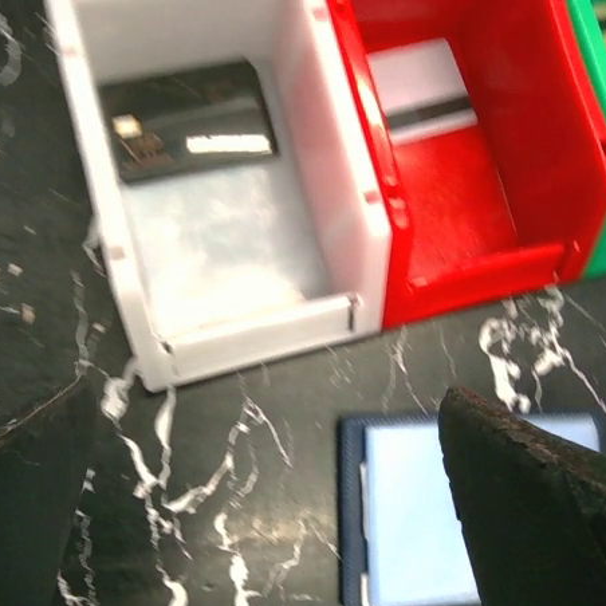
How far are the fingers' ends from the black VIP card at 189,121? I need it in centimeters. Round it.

22 centimeters

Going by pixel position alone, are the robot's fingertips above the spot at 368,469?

Yes

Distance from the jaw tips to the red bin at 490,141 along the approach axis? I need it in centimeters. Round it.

23 centimeters

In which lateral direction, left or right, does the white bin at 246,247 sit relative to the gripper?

Left

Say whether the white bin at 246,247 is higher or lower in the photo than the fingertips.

Higher

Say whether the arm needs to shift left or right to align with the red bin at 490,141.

Right

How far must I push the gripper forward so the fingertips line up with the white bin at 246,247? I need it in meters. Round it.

0.16 meters

